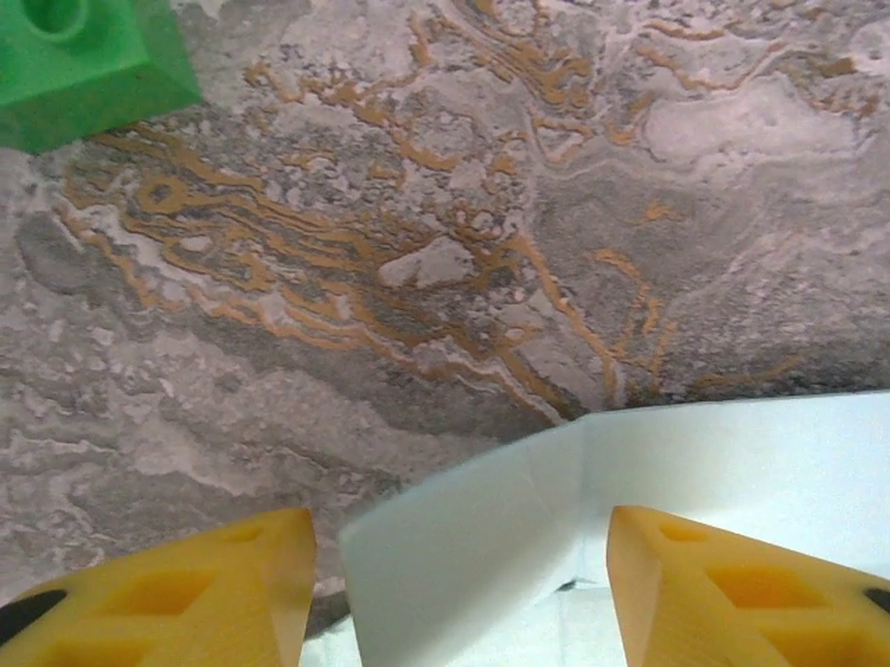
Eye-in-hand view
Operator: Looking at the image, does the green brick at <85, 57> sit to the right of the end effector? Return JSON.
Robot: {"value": false}
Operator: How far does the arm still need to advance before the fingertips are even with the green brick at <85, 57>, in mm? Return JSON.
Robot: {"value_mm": 15}
